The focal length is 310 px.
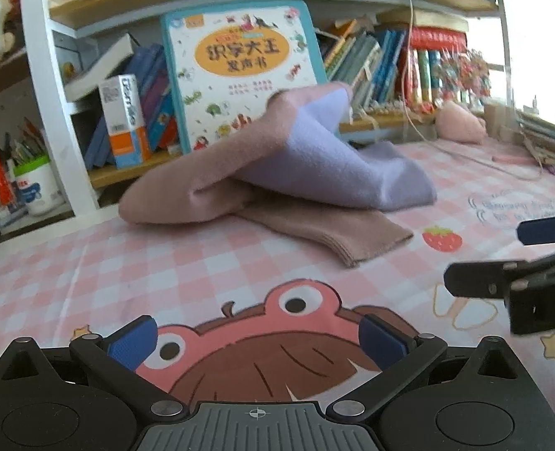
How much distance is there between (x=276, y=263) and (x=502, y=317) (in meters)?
0.172

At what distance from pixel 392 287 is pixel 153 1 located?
540 mm

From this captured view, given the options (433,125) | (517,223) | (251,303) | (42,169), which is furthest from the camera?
(433,125)

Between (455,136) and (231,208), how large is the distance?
45.6 cm

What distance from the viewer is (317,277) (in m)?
0.221

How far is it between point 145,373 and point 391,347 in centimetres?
14.1

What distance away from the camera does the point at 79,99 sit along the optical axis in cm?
38.8

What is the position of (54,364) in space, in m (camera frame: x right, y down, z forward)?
(-0.069, 0.042, 0.071)

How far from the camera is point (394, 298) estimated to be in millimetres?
190

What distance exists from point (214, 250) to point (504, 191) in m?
0.359

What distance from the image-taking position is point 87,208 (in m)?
0.421

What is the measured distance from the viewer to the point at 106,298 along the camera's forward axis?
226 millimetres

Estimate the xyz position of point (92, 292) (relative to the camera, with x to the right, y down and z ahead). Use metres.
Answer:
(-0.162, 0.058, 0.236)

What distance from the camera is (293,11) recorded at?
16.99 inches

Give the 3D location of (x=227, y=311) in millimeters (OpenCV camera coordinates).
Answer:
(-33, 58, 201)

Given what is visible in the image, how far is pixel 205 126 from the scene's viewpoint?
1.419ft

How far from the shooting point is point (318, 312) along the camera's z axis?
190mm

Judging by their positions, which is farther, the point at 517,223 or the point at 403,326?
the point at 517,223

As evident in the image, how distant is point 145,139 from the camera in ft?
1.526

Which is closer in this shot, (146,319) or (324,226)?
(146,319)

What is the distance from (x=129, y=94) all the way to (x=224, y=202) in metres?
0.271

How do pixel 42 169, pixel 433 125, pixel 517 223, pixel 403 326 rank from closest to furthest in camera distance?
1. pixel 403 326
2. pixel 517 223
3. pixel 42 169
4. pixel 433 125

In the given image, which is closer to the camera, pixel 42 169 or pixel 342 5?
pixel 42 169
